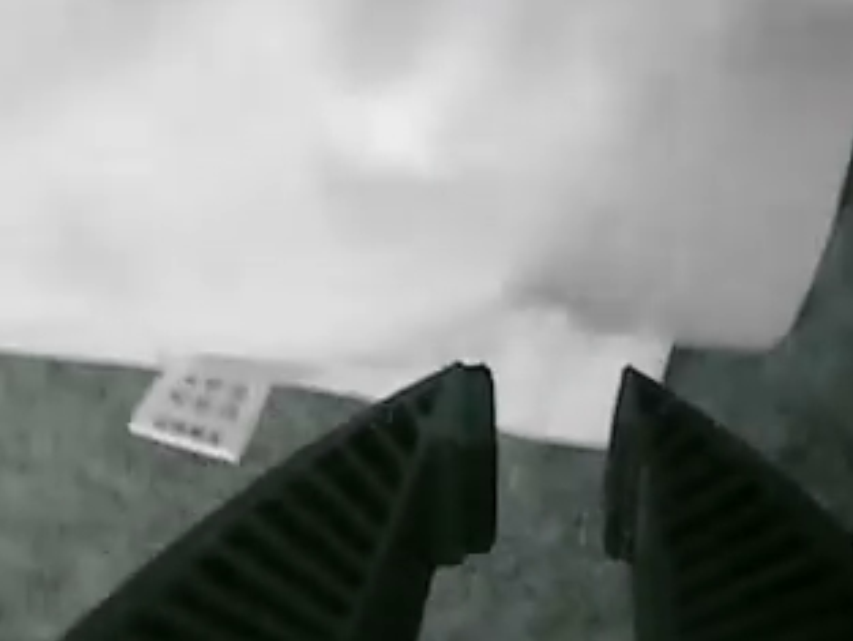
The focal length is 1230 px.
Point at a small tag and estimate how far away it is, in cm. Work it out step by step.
Position in the image: (203, 407)
Edge pixels: (154, 386), (257, 421)
Size in pixels = √((257 − 154)² + (421 − 386)²) = 109 px
True size ≈ 1.4 cm
Depth = focal length × true size ÷ size in pixels = 1230 × 1.4 ÷ 109 = 15.8 cm
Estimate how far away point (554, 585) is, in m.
0.188
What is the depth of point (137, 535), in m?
0.193
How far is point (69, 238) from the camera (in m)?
0.160
